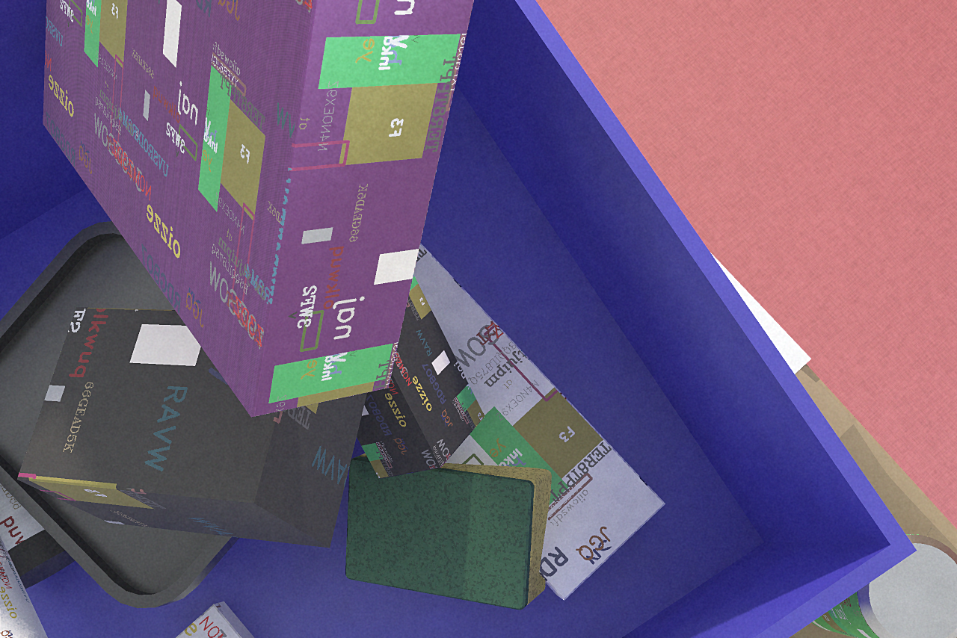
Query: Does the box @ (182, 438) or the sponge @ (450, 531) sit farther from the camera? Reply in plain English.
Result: The farther one is the sponge.
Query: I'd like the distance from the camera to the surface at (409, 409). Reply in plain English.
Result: Close to 57.3 cm.
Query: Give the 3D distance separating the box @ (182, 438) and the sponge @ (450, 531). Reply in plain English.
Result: It comes to 16.4 cm.
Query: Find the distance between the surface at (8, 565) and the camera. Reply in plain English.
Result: It's roughly 59.8 cm from the lens.
